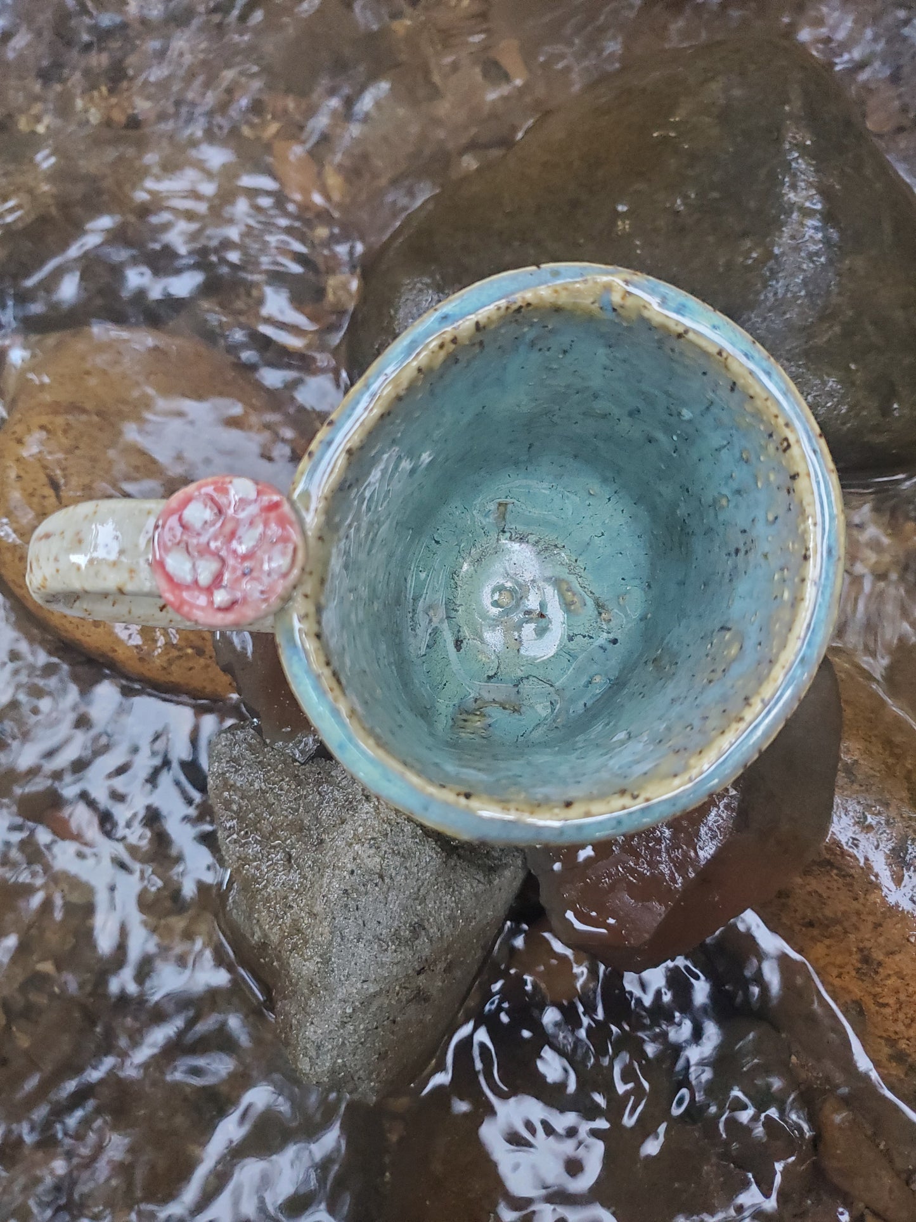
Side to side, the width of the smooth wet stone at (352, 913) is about 5.7cm.
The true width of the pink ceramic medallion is 2.2cm.
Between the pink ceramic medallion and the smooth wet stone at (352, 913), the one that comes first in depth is the pink ceramic medallion.
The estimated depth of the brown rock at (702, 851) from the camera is 23.0cm.
